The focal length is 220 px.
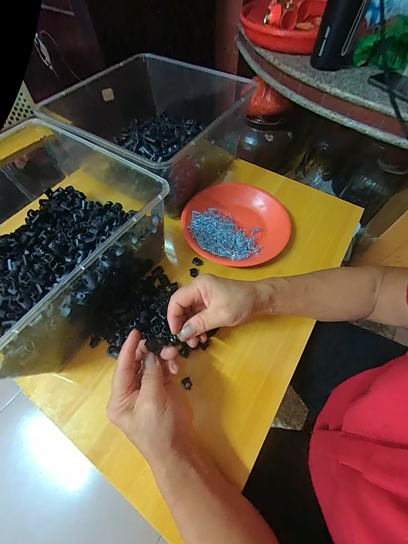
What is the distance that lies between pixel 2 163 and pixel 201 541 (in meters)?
1.096

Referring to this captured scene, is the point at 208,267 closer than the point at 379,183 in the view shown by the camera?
Yes

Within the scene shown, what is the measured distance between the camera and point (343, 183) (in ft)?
3.713

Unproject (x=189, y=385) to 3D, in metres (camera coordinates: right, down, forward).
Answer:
(-0.020, 0.153, 0.303)

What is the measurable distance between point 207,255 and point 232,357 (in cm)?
16.4

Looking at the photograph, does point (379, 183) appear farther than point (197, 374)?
Yes

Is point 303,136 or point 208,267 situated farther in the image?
point 303,136

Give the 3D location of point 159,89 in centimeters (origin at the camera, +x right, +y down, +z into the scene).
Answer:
(-10.7, -44.1, 54.0)

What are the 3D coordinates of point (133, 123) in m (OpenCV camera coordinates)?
(-0.172, -0.363, 0.546)

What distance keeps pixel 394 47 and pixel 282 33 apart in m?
0.285

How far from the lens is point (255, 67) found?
691 mm

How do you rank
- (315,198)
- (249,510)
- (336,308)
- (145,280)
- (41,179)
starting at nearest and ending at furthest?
(249,510) → (336,308) → (145,280) → (315,198) → (41,179)

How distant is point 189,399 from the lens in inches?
11.62

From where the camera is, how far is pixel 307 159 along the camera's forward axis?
115.3cm

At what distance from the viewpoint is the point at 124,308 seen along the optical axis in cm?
33.3

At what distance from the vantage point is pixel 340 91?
0.535 m

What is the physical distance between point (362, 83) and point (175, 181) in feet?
1.732

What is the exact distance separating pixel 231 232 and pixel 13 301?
13.93 inches

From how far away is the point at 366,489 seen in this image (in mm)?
200

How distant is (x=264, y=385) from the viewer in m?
0.303

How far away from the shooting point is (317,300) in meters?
0.308

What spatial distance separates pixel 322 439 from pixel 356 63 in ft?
2.733

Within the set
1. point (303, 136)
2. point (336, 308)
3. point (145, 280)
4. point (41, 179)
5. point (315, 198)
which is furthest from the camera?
point (303, 136)
